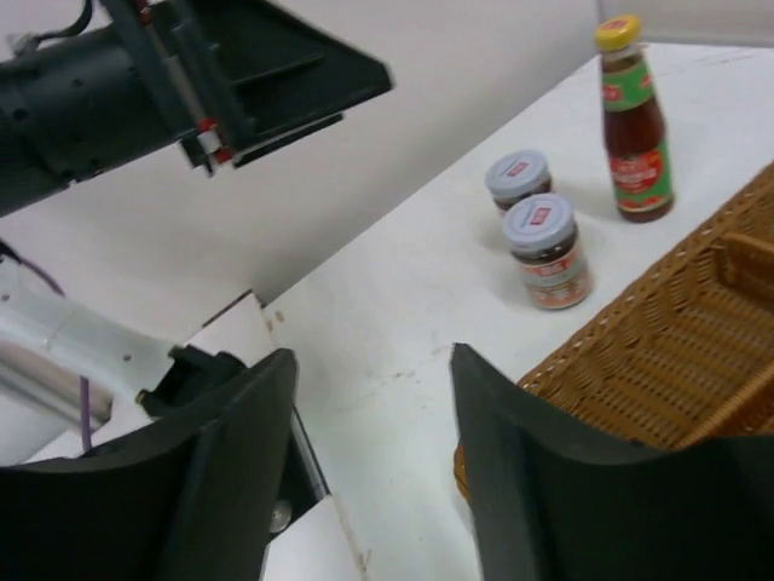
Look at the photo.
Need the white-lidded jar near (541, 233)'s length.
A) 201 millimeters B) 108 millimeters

B

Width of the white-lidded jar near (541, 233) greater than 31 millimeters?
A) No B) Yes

B

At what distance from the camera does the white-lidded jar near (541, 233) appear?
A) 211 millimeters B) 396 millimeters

B

